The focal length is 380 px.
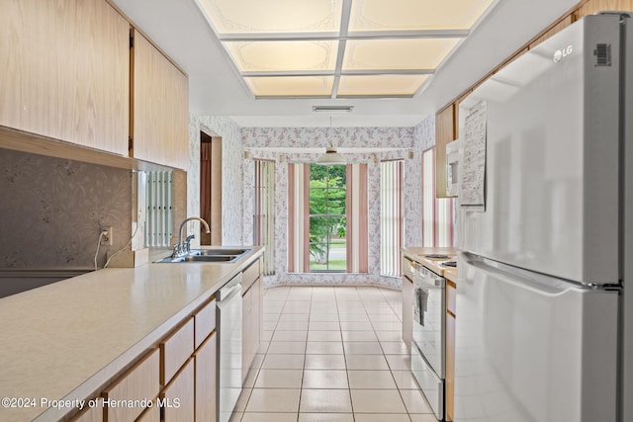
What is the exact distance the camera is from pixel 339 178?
727 cm

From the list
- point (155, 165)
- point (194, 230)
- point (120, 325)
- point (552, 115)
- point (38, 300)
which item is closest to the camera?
point (552, 115)

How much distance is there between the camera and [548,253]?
0.96 metres

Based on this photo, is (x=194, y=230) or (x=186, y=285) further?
(x=194, y=230)

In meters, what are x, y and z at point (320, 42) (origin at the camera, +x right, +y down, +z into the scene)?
(0.03, -1.00, 2.28)

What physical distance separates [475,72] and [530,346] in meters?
2.14

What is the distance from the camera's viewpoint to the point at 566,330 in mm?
900

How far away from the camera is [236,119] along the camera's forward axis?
5.60 metres

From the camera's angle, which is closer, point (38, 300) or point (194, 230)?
point (38, 300)

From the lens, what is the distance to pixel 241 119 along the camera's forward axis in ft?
18.3

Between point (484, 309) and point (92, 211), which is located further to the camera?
point (92, 211)

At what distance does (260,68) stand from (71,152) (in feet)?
4.59

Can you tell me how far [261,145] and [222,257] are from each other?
11.4ft

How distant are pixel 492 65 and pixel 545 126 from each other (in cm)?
174

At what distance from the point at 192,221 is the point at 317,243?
11.9ft

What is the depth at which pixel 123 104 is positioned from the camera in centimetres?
184

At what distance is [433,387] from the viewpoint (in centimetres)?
244

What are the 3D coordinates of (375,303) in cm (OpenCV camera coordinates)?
(83, 131, 539)

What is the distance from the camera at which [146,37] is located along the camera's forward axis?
2.07m

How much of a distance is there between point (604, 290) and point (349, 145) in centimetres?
546

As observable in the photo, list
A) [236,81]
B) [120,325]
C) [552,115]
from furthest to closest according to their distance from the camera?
[236,81], [120,325], [552,115]

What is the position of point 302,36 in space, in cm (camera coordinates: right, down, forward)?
(-8, -98, 215)

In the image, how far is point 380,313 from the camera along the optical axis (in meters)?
4.87
